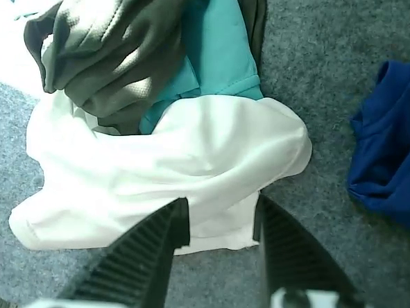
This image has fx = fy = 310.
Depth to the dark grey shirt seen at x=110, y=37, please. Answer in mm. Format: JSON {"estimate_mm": 170}
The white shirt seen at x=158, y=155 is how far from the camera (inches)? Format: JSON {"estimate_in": 7.5}
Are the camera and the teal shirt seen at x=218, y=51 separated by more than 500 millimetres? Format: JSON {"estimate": false}
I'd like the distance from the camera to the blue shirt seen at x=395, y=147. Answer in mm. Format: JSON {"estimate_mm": 226}
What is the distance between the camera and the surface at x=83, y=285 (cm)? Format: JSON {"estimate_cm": 8.3}
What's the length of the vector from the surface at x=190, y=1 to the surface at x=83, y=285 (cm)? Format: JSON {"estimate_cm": 20.4}
